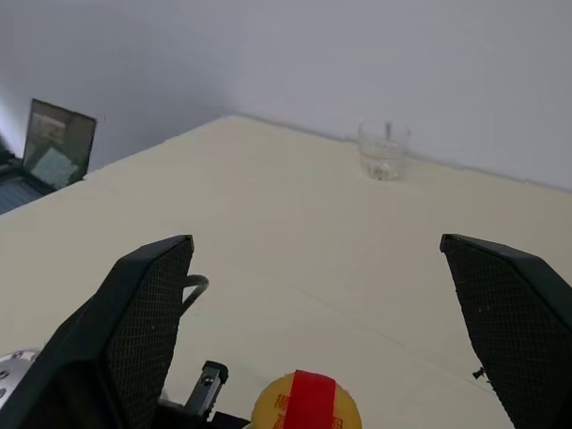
**Estimate how far from the lens pixel (571,300) is.**
6.7 cm.

**Estimate how far from the lens pixel (238,116) is.**
89.9 cm.

**Estimate how far from the lens pixel (70,147) is.**
89.6 cm.

**Estimate how far from the lens pixel (262,397) is.**
12.3 cm.

